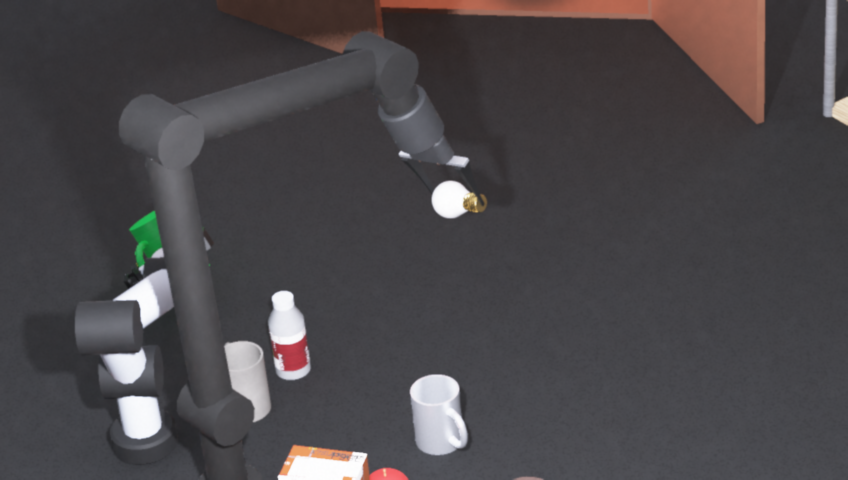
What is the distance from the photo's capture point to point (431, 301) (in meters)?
3.366

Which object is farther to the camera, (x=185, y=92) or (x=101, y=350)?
(x=185, y=92)

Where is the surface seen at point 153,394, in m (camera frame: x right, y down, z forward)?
(-0.373, 0.213, 3.048)

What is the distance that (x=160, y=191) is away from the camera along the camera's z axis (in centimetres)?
269.7

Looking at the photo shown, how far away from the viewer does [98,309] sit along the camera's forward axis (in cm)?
291.6

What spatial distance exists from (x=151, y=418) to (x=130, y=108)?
1.931ft

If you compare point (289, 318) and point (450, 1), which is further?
point (450, 1)

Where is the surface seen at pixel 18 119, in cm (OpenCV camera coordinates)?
(-71.6, -21.3, 390.4)

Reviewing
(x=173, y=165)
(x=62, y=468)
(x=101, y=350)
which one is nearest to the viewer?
(x=173, y=165)

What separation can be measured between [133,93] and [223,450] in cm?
116.9

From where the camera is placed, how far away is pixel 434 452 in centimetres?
307.2

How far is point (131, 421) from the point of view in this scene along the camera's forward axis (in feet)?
10.123

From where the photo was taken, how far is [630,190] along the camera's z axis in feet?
11.700

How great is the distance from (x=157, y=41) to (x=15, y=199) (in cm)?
53.3

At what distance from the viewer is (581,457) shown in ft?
9.989

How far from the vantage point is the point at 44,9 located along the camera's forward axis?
4.229 metres

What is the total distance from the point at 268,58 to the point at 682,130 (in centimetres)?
79.2
